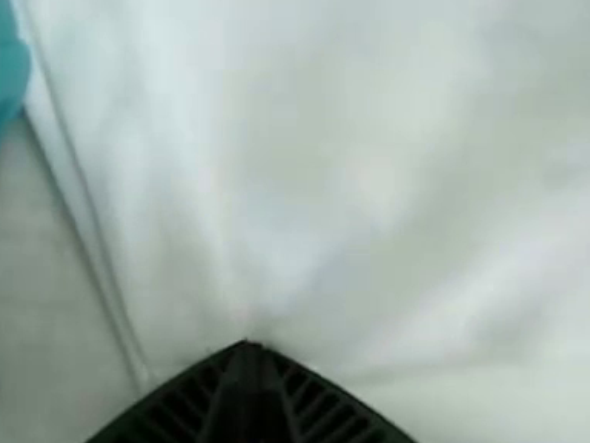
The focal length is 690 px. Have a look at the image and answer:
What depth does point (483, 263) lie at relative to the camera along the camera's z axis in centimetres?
11.7

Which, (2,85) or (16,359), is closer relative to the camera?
(2,85)

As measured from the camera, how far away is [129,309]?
0.393 feet

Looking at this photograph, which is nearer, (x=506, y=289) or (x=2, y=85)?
(x=2, y=85)

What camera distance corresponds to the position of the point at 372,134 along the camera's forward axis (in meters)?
0.11

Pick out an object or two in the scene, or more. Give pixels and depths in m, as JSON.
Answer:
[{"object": "white shirt", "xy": [420, 174], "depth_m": 0.113}]

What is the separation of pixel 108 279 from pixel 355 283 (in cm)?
4.2

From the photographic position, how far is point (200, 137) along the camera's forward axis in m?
0.11

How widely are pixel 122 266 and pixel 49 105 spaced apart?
0.093 ft

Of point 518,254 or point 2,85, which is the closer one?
point 2,85

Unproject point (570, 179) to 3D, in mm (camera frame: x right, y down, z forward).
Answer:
(44, -7, 113)

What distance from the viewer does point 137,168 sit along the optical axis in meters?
0.11

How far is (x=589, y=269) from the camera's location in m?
0.12

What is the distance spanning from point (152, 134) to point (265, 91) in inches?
0.76

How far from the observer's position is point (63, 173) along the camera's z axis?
114 mm

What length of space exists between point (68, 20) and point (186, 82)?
0.02m

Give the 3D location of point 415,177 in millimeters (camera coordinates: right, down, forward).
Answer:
(20, -7, 113)

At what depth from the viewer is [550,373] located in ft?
0.40
